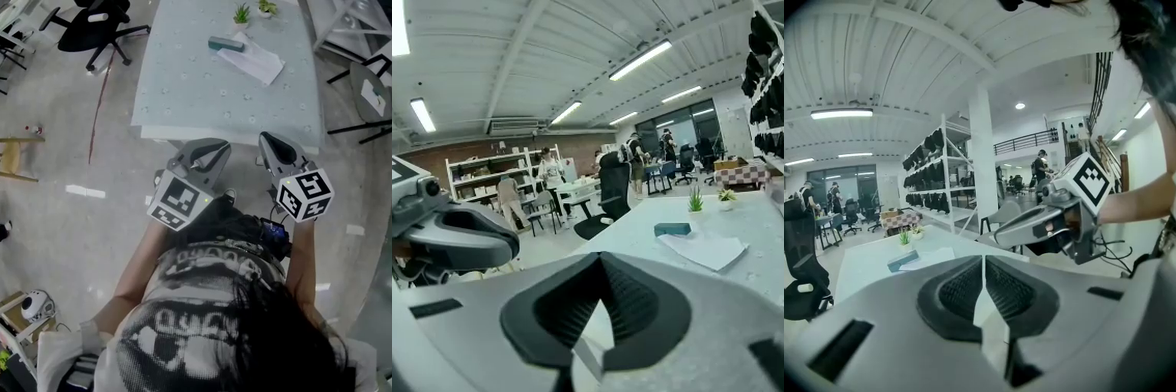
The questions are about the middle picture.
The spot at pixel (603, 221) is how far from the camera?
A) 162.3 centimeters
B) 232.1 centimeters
A
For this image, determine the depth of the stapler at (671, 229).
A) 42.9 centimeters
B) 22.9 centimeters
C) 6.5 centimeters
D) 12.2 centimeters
A
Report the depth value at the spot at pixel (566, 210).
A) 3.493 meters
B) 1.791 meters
A
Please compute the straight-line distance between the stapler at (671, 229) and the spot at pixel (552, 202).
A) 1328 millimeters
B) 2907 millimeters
B
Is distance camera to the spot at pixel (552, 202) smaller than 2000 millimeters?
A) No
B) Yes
A
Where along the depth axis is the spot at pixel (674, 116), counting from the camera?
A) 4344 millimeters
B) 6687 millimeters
A
